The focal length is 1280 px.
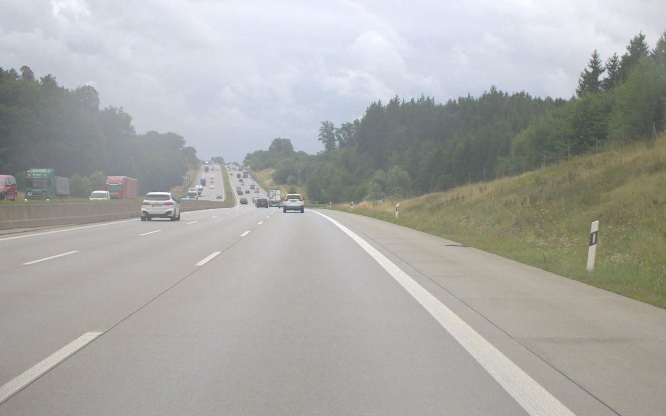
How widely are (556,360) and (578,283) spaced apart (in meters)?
9.87

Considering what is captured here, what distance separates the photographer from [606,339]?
1348 centimetres

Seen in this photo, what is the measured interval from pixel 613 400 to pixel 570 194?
4804cm

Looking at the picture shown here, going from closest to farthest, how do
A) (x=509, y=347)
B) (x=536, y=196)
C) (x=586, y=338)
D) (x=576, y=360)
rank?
(x=576, y=360), (x=509, y=347), (x=586, y=338), (x=536, y=196)

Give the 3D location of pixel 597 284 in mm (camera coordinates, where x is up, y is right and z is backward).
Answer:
(-1262, 4395, -21339)

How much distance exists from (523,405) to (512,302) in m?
8.64

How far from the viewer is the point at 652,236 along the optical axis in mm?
34810

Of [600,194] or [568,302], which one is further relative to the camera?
[600,194]

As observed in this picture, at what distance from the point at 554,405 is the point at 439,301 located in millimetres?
8691

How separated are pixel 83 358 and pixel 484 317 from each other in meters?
5.80

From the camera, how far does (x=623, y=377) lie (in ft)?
35.1

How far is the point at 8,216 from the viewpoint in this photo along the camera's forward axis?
1864 inches

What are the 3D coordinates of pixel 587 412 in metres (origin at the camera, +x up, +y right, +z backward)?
(-1.40, 1.76, -8.84)

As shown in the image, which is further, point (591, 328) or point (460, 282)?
point (460, 282)

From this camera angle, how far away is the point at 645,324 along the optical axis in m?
15.0

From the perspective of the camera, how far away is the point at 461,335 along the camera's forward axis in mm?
13668

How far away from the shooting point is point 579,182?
6213 centimetres

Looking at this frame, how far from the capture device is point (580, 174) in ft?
205

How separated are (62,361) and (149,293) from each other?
7.38 m

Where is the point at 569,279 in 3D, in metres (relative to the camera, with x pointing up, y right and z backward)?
(-1.25, 4.17, -22.62)

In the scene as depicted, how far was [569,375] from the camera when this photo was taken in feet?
35.4

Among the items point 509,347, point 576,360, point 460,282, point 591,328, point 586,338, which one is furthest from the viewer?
point 460,282

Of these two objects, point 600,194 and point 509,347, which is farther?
point 600,194
